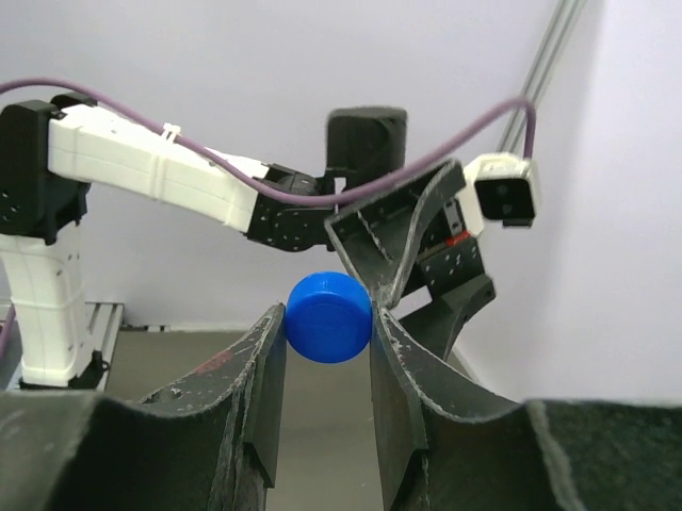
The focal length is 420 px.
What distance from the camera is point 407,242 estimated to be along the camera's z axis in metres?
0.26

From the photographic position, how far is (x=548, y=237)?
789 mm

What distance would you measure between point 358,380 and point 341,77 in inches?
22.18

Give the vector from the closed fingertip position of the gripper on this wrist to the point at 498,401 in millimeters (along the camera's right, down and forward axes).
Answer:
(31, 5, -77)

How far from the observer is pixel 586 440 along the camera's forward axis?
0.107ft

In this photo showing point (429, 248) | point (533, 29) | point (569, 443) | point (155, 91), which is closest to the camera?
point (569, 443)

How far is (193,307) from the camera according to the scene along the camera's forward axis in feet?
2.90

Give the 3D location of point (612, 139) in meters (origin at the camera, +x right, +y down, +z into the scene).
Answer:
(0.449, -0.197, 0.683)

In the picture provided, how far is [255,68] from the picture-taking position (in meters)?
0.68

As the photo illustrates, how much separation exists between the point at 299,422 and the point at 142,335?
34.0 centimetres

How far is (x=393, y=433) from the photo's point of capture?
8.4cm

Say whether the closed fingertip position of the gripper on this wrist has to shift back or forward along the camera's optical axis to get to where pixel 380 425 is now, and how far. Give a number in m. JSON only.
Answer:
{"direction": "back", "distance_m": 0.043}

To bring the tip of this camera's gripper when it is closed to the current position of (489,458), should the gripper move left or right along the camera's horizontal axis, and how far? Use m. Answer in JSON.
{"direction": "right", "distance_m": 0.019}

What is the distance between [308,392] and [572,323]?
485mm

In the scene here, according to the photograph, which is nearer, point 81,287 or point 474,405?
point 474,405

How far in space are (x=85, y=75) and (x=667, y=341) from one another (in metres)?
0.93

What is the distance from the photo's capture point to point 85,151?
353 mm

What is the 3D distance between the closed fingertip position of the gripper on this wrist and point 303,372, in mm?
685

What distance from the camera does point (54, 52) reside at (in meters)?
0.59

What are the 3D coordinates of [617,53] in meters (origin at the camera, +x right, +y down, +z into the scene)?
(0.459, -0.340, 0.684)

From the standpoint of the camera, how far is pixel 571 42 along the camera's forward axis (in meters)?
0.77

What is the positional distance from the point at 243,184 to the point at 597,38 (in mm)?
720

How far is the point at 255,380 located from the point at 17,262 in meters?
0.44

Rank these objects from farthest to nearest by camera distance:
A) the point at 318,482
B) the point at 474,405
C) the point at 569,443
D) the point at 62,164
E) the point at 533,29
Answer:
the point at 533,29, the point at 318,482, the point at 62,164, the point at 474,405, the point at 569,443

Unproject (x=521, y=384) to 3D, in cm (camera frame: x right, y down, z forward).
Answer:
(35.8, 24.9, 82.1)

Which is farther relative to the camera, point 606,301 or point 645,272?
point 606,301

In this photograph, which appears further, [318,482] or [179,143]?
[318,482]
